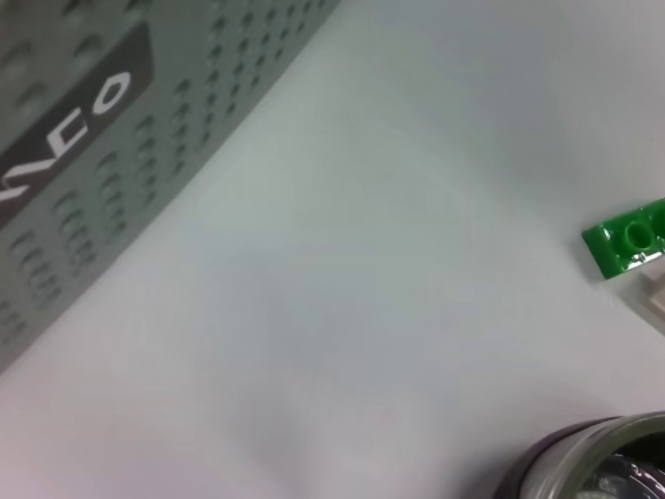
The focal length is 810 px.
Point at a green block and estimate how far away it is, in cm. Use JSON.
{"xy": [634, 238], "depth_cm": 23.6}
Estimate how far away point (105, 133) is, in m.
0.141
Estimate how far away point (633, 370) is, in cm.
22.9
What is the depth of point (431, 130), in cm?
24.7
